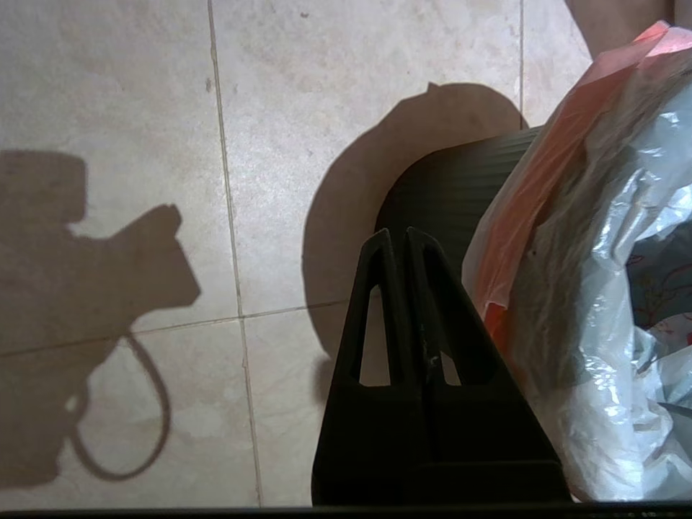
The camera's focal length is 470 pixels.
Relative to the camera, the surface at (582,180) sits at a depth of twenty centimetres.
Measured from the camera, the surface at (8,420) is thirty-five centimetres away.
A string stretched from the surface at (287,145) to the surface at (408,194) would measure eleven centimetres.
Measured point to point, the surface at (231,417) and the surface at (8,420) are seventeen centimetres apart.
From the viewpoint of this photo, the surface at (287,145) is forty centimetres away.
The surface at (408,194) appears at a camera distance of forty centimetres.
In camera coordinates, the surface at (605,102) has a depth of twenty-one centimetres.
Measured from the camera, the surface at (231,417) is forty-two centimetres away.
